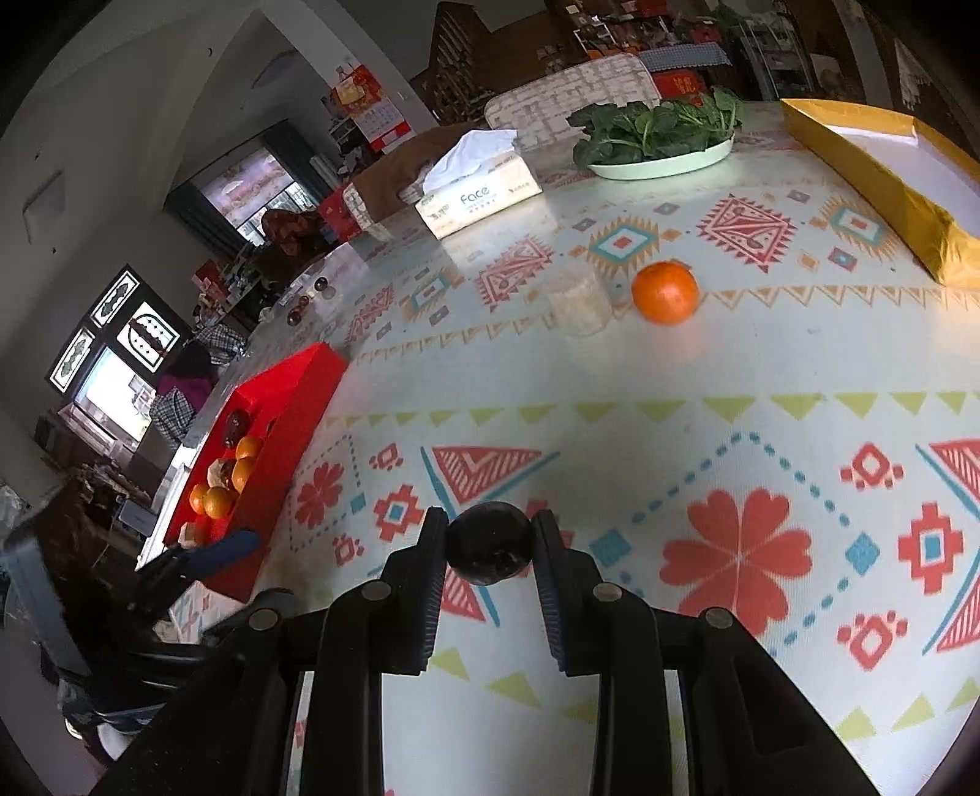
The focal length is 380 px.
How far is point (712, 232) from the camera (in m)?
0.189
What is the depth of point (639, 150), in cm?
25.8
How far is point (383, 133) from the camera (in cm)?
198.2
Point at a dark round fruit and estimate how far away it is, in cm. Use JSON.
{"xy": [489, 542], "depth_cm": 10.7}
